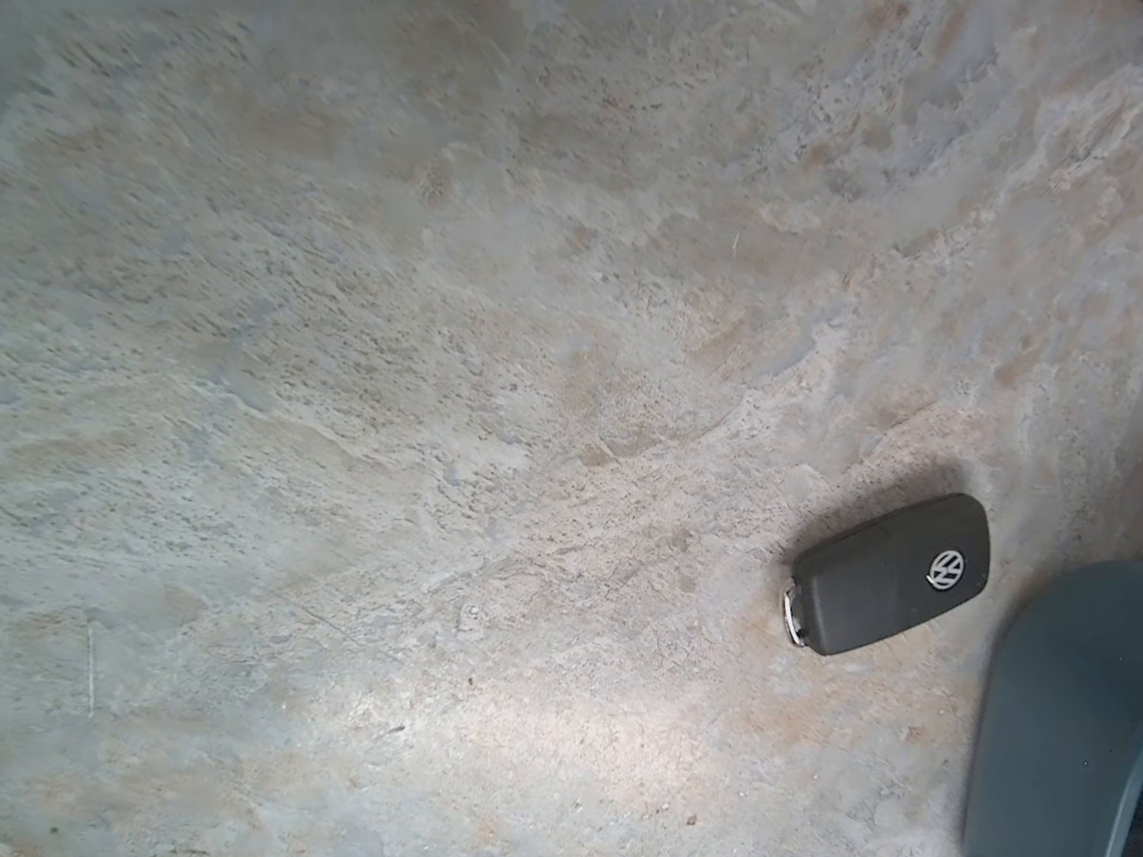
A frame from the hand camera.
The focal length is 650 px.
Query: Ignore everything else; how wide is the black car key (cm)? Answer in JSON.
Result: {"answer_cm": 3.4}
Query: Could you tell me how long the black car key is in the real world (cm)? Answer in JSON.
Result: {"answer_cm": 6.7}
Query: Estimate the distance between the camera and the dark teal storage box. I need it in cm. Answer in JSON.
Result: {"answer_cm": 19.4}
